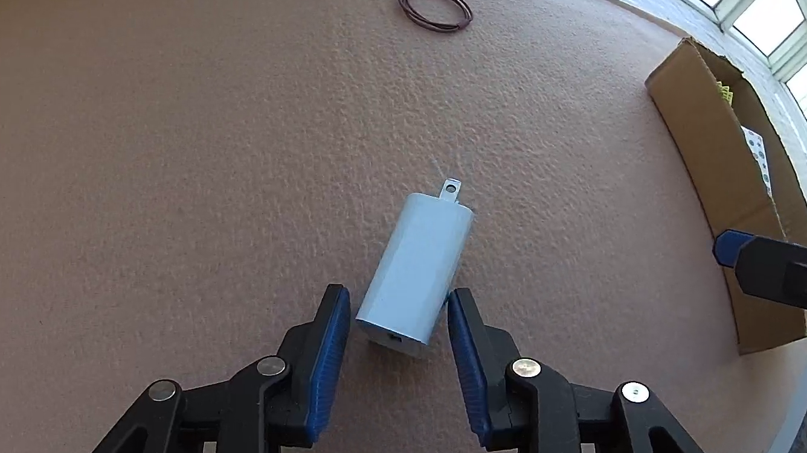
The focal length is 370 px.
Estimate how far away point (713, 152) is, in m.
0.209
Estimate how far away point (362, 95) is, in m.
0.180
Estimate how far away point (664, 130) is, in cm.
25.3
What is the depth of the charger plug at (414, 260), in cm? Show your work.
Real size: about 2.3 cm
Edge pixels: (385, 249), (454, 276)
Size in pixels = sqrt((454 - 385)^2 + (276 - 249)^2) = 74 px
Depth = focal length * real size / size in pixels = 370 * 2.3 / 74 = 11.5 cm
